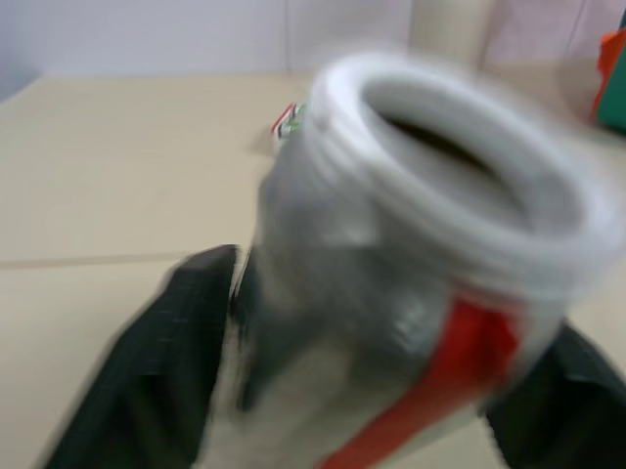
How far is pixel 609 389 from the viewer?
0.202ft

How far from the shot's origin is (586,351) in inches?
2.68

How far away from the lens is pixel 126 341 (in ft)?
0.206

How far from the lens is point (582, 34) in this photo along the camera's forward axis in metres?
0.616

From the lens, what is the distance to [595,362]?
0.218ft

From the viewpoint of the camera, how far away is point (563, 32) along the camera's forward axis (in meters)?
0.614

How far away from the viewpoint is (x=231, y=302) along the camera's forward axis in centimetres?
8.2
